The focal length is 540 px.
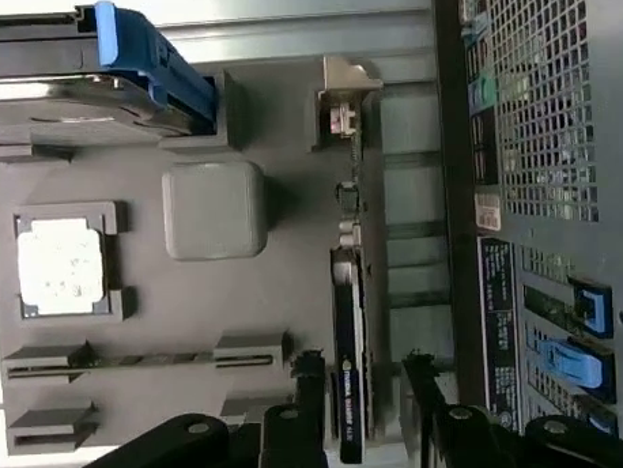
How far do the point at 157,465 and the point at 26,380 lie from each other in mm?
231

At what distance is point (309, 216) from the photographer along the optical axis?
29.7cm

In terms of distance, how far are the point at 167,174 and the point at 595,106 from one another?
128 mm

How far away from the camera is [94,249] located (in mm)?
285

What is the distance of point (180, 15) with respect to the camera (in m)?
0.29

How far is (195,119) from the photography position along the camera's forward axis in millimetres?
236

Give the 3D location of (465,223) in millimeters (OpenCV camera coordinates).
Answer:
(83, -6, 285)

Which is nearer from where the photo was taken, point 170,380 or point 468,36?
point 468,36

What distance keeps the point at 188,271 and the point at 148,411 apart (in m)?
0.08

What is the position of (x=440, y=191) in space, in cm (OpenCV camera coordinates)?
(7.2, -2.4, 29.7)

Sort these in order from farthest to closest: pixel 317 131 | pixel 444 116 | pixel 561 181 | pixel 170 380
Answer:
pixel 170 380
pixel 444 116
pixel 317 131
pixel 561 181

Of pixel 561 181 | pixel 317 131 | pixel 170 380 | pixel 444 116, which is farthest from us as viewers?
pixel 170 380

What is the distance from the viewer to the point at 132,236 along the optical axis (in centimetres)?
29.8

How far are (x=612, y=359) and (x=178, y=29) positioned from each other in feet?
0.86

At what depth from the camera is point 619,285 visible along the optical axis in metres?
0.15

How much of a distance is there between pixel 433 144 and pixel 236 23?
12.9 centimetres

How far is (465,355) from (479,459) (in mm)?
213

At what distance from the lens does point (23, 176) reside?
0.30 metres

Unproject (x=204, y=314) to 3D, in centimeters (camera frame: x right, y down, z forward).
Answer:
(-5.9, 4.5, 30.1)

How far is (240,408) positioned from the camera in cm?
29.4

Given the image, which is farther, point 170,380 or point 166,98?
point 170,380

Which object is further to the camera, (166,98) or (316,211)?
(316,211)

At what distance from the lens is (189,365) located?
0.28 metres
